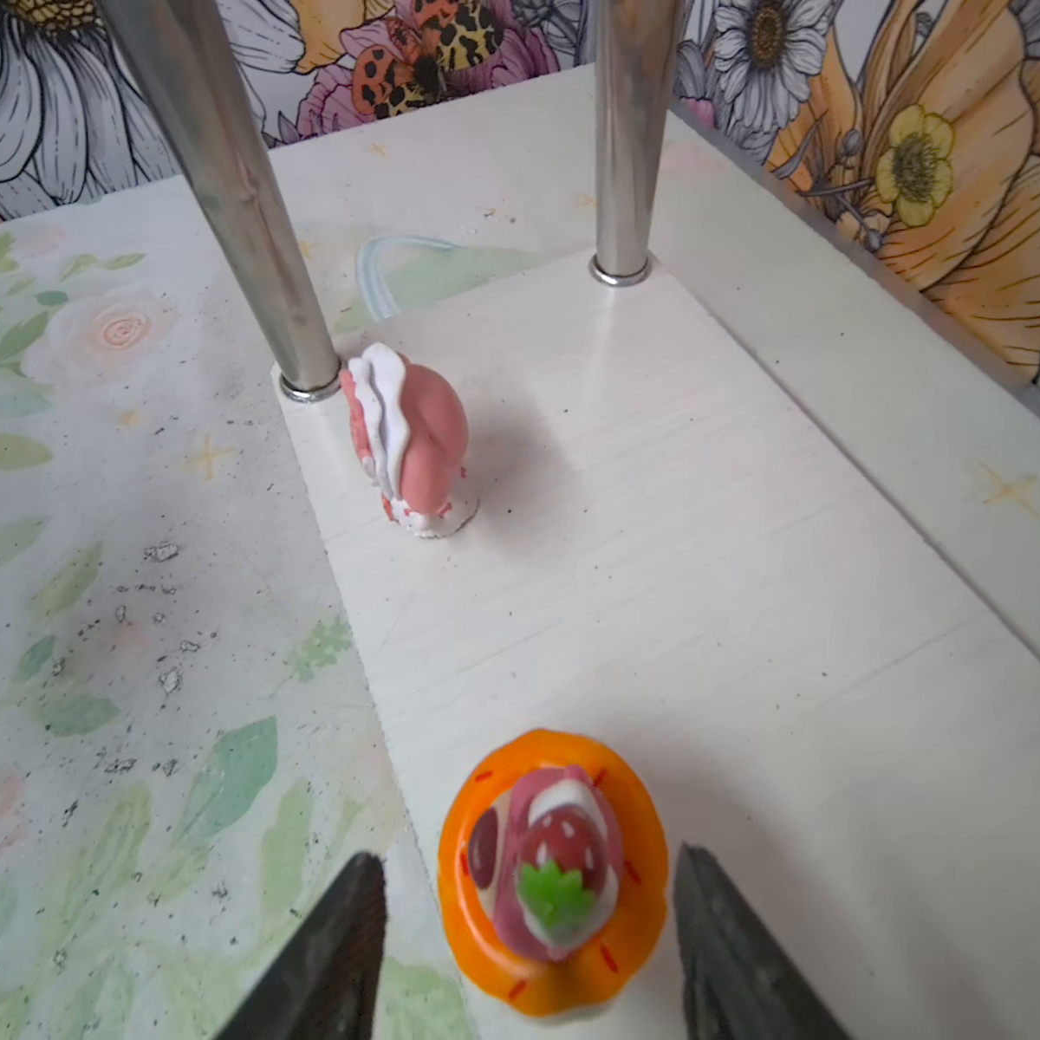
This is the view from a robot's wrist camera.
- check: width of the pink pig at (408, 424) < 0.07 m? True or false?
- true
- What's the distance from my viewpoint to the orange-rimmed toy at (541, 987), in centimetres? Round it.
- 12 cm
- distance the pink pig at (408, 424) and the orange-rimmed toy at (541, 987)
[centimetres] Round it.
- 13 cm
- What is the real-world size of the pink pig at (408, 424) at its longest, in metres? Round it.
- 0.06 m
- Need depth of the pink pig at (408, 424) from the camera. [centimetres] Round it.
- 17 cm
